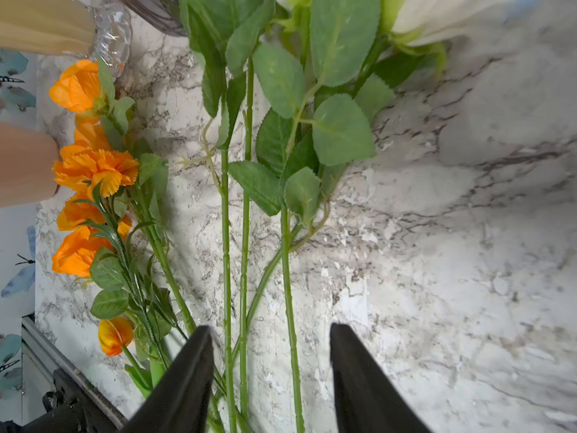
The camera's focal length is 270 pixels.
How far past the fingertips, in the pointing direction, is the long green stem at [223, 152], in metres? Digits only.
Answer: 0.128
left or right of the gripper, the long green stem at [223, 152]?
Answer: left
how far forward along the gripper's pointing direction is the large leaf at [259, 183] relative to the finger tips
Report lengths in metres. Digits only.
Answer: 0.107
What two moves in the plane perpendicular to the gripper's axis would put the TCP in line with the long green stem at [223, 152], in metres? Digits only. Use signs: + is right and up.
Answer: (-0.032, 0.020)
